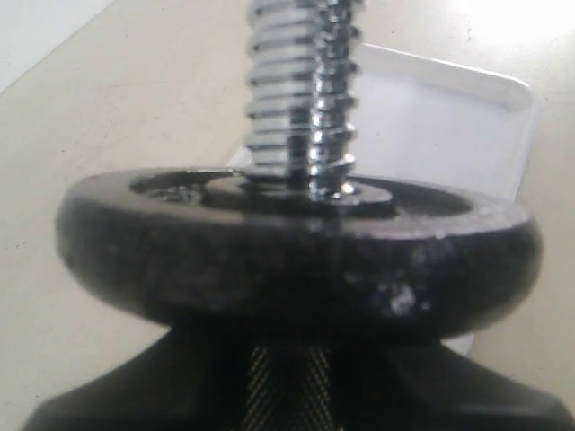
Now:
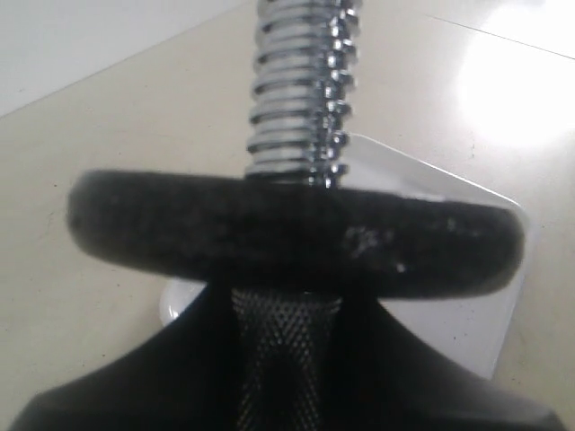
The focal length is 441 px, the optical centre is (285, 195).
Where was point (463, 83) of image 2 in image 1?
out of view
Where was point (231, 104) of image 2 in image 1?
[214, 35]
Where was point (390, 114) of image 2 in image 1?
[379, 11]
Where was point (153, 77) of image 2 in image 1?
[131, 23]
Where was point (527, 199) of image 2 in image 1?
[529, 73]
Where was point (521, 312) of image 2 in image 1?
[528, 187]
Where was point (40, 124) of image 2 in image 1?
[35, 94]
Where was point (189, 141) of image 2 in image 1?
[179, 82]
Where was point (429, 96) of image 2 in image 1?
out of view
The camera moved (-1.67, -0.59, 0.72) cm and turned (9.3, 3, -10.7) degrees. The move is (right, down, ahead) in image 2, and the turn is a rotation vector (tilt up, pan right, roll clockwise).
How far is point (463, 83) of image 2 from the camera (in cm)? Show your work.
Same point in image 1: out of view, so can't triangulate
Estimated depth ~ 57.8 cm
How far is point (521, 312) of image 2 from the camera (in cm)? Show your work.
Same point in image 1: (528, 187)
Lens distortion: small
Corrected for the turn = (528, 187) rotated by (-9.3, -3, 10.7) degrees = (494, 301)
Parallax in x = 494 - 521 = -27 px
Pixels from centre = 494 - 285 = 209 px
Depth = (focal length * move right - pixels from centre * move ahead) / parallax = (441 * (-1.67) - 209 * 0.72) / (-27) = (-736.47 - 150.48) / (-27) = -886.95 / (-27) = 32.9 cm
